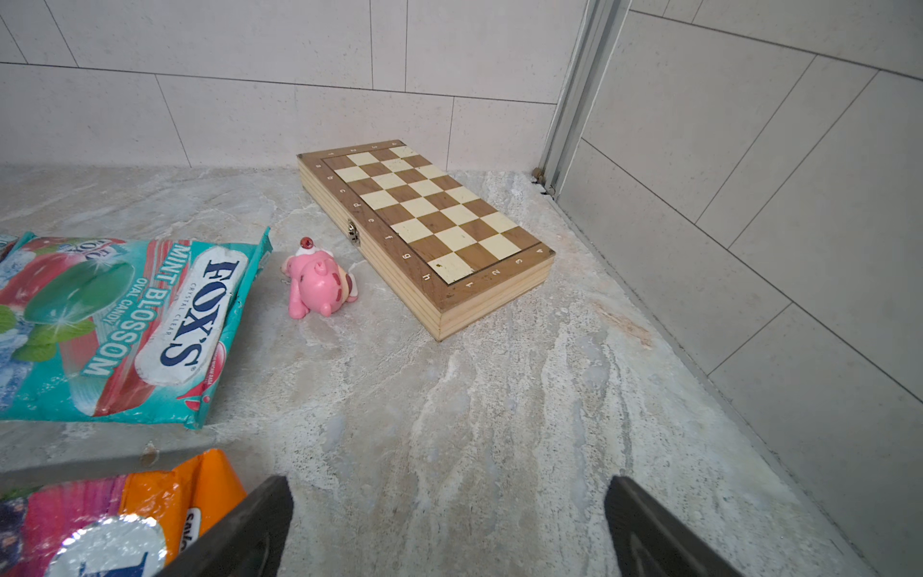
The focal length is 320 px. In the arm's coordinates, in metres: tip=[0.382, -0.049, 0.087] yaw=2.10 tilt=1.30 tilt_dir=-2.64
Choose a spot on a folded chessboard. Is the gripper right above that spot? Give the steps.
Folded chessboard: at (424, 224)
Going straight down, the gripper lands at: (424, 564)
Error right in the image: about -0.012 m
Error up in the image: about 0.217 m
Image right, in the arm's axes = (cos(yaw), sin(yaw)) = (cos(2.10), sin(2.10)) = (-0.505, 0.863)
Image up, in the arm's axes = (-sin(yaw), cos(yaw)) = (-0.863, -0.505)
Move = error right * image right + error up * image up = -0.012 * (-0.505, 0.863) + 0.217 * (-0.863, -0.505) = (-0.181, -0.120) m
Goal = tip + move = (0.382, -0.049) + (-0.181, -0.120) = (0.201, -0.169) m
Distance to move = sqrt((-0.181)^2 + (-0.120)^2) = 0.217 m
Lined up (within 0.02 m)? 0.217 >= 0.02, so no
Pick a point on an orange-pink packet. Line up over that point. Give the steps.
Orange-pink packet: at (150, 503)
Going straight down, the gripper lands at: (424, 564)
Error right in the image: about -0.116 m
Error up in the image: about 0.013 m
Image right, in the arm's axes = (cos(yaw), sin(yaw)) = (cos(2.10), sin(2.10)) = (-0.505, 0.863)
Image up, in the arm's axes = (-sin(yaw), cos(yaw)) = (-0.863, -0.505)
Move = error right * image right + error up * image up = -0.116 * (-0.505, 0.863) + 0.013 * (-0.863, -0.505) = (0.047, -0.107) m
Goal = tip + move = (0.382, -0.049) + (0.047, -0.107) = (0.429, -0.156) m
Distance to move = sqrt(0.047^2 + (-0.107)^2) = 0.117 m
Lined up to begin with (within 0.02 m)? 0.117 >= 0.02, so no
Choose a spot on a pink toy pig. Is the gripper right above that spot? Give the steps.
Pink toy pig: at (320, 284)
Going straight down, the gripper lands at: (424, 564)
Error right in the image: about -0.077 m
Error up in the image: about 0.134 m
Image right, in the arm's axes = (cos(yaw), sin(yaw)) = (cos(2.10), sin(2.10)) = (-0.505, 0.863)
Image up, in the arm's axes = (-sin(yaw), cos(yaw)) = (-0.863, -0.505)
Move = error right * image right + error up * image up = -0.077 * (-0.505, 0.863) + 0.134 * (-0.863, -0.505) = (-0.077, -0.134) m
Goal = tip + move = (0.382, -0.049) + (-0.077, -0.134) = (0.305, -0.183) m
Distance to move = sqrt((-0.077)^2 + (-0.134)^2) = 0.155 m
Lined up (within 0.02 m)? 0.155 >= 0.02, so no
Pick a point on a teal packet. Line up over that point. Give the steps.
Teal packet: at (126, 325)
Going straight down, the gripper lands at: (424, 564)
Error right in the image: about -0.177 m
Error up in the image: about 0.098 m
Image right, in the arm's axes = (cos(yaw), sin(yaw)) = (cos(2.10), sin(2.10)) = (-0.505, 0.863)
Image up, in the arm's axes = (-sin(yaw), cos(yaw)) = (-0.863, -0.505)
Move = error right * image right + error up * image up = -0.177 * (-0.505, 0.863) + 0.098 * (-0.863, -0.505) = (0.005, -0.202) m
Goal = tip + move = (0.382, -0.049) + (0.005, -0.202) = (0.387, -0.251) m
Distance to move = sqrt(0.005^2 + (-0.202)^2) = 0.202 m
Lined up to begin with (within 0.02 m)? 0.202 >= 0.02, so no
